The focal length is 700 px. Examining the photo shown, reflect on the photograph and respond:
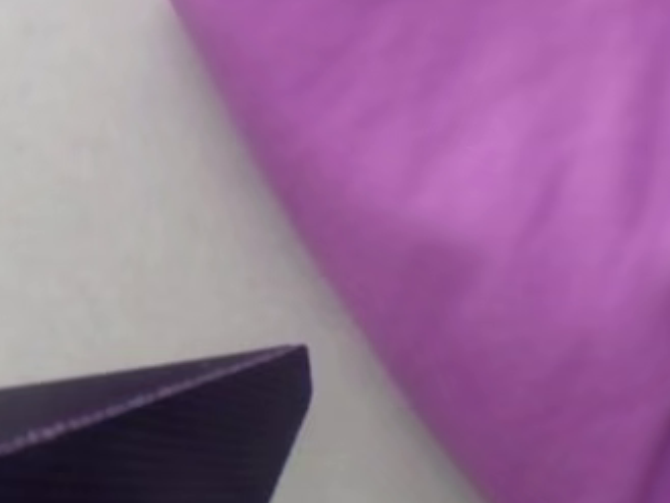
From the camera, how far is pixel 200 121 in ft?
0.45

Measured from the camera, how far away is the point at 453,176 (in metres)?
0.12

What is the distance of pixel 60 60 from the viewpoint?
0.13 metres

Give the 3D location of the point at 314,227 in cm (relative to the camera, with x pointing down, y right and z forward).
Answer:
(-0.4, -0.4, 12.9)

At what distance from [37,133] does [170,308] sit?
44 mm

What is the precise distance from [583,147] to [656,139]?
1.5 centimetres

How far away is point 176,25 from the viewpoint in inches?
5.37

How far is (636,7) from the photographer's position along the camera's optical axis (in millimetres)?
123

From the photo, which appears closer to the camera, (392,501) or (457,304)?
(457,304)

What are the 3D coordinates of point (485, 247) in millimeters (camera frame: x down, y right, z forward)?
(-1, 26, 119)

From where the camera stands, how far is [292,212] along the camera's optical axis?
0.436 feet

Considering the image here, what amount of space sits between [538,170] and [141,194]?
0.08 metres

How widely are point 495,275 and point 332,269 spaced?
3.0cm

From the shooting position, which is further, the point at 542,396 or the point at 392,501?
the point at 392,501

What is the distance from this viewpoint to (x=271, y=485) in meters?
0.10

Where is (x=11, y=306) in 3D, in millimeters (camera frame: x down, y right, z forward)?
(12, -67, 132)

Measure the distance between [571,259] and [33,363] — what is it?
0.11 m

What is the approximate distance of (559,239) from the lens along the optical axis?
11.8 centimetres

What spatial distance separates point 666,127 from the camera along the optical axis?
0.393 feet

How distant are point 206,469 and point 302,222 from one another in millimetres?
57
